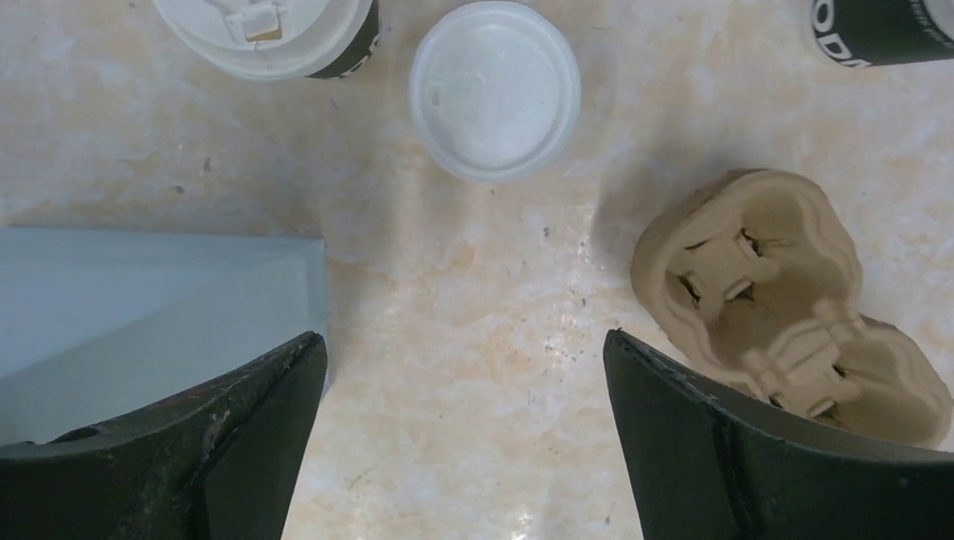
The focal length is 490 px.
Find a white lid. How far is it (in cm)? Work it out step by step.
Pixel: (495, 72)
Edges: (411, 91), (579, 91)
Apparent size = 579 - 411 = 168 px
Actual size ~ 9.1 cm
Depth = focal length * actual size / apparent size = 490 * 9.1 / 168 = 26.5 cm
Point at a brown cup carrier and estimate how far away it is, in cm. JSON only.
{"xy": [746, 267], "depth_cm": 30.2}
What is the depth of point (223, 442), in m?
0.09
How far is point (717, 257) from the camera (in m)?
0.30
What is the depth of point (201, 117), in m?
0.30
